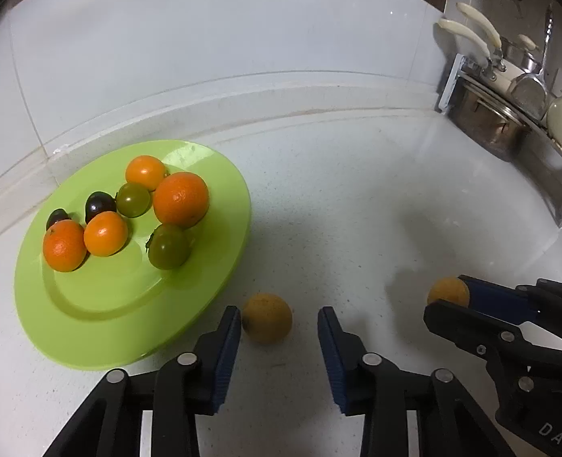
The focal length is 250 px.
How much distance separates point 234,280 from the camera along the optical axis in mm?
153

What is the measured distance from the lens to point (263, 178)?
22.2cm

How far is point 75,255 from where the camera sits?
131 millimetres

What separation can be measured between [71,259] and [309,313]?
0.559 ft

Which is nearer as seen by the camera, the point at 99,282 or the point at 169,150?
the point at 99,282

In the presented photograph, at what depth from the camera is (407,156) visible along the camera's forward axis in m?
0.278

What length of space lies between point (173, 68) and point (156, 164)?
0.120m

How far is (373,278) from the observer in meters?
0.161

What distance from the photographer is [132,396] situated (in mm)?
55

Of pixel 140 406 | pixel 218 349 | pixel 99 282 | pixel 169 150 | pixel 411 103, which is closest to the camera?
pixel 140 406

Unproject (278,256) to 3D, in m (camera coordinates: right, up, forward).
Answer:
(-0.002, -0.019, 0.168)

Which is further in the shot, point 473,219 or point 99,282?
point 473,219

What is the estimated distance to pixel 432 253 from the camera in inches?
7.06

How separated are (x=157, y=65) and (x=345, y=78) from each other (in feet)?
0.855

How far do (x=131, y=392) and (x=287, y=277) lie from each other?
4.58 inches

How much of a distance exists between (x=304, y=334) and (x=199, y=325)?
0.203ft

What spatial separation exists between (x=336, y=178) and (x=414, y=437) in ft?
0.721

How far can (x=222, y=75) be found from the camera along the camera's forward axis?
0.792 ft

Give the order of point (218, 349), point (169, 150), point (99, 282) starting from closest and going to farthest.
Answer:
point (218, 349), point (99, 282), point (169, 150)

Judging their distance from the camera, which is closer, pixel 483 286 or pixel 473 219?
pixel 483 286

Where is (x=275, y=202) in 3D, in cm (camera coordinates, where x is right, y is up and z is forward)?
(-0.5, 2.1, 20.2)

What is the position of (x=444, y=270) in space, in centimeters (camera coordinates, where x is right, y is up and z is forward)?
(13.5, -3.2, 16.9)

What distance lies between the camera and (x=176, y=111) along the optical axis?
0.233 meters
